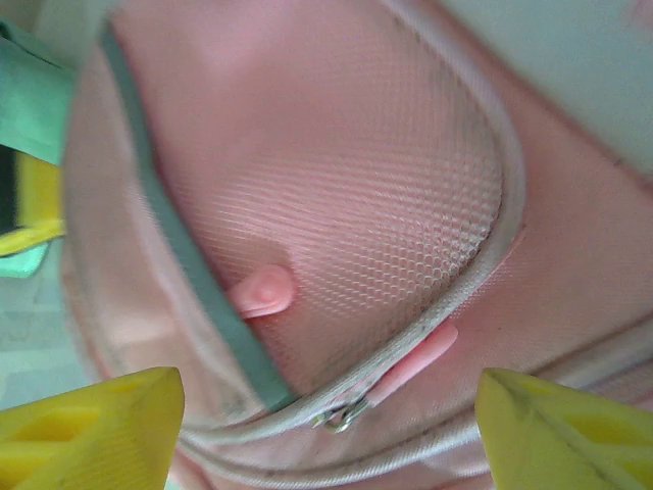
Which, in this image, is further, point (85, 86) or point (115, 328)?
point (85, 86)

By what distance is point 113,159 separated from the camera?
0.572ft

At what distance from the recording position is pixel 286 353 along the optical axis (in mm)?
122

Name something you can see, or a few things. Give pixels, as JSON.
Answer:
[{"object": "mesh pocket", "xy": [388, 225]}]

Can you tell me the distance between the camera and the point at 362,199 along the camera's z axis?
0.117m

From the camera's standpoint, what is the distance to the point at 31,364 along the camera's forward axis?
1.304 feet

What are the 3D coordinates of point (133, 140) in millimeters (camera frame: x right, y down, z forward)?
(-81, -44, 170)

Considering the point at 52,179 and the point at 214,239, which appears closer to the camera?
the point at 214,239

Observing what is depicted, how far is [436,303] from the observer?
103 mm

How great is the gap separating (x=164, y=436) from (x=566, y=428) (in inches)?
3.04

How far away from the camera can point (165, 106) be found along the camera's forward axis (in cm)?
17.3

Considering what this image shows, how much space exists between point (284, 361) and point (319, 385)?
14mm

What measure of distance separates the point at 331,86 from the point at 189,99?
0.224 feet

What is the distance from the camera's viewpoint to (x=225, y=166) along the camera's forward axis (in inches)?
5.72

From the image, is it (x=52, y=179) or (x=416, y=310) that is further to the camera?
(x=52, y=179)

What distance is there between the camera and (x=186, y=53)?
0.174 meters

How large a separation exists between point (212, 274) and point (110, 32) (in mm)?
155

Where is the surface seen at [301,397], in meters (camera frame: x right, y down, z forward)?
(-0.006, 0.045, 0.116)
